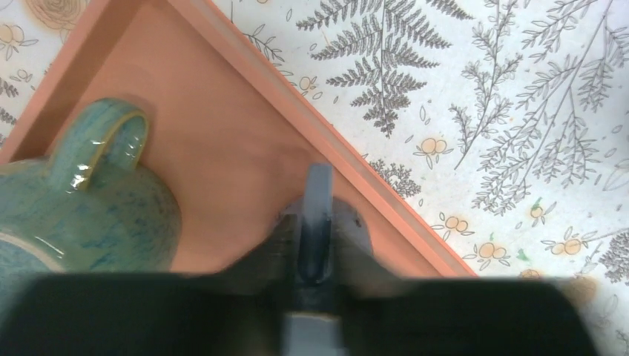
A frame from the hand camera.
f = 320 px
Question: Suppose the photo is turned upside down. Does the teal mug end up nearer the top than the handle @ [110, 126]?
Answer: Yes.

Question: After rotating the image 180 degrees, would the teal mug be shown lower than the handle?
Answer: No.

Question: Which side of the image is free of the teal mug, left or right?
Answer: Right.

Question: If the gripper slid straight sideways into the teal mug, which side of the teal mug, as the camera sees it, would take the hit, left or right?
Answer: Right.

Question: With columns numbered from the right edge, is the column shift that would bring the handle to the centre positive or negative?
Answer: Negative.

